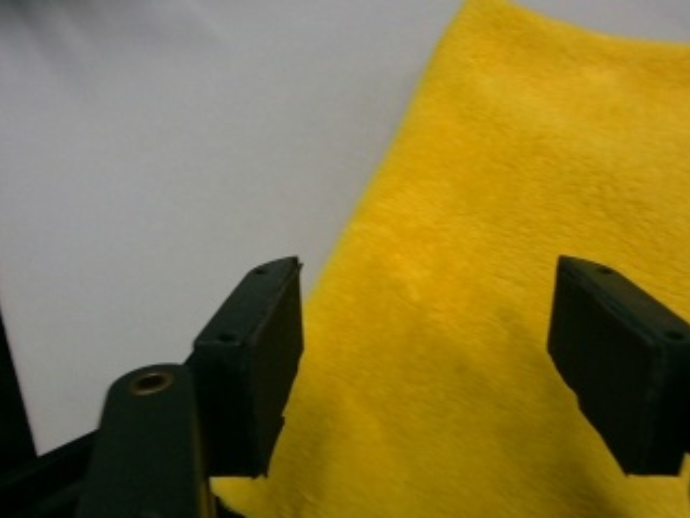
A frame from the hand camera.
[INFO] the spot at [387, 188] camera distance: 6 in.
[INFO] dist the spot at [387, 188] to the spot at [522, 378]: 3 in.
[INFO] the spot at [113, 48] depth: 10 in.
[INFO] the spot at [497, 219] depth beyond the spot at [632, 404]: 3 in.
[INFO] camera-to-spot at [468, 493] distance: 4 in.
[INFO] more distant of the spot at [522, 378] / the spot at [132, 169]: The spot at [132, 169].
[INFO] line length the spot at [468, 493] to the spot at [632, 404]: 2 in.
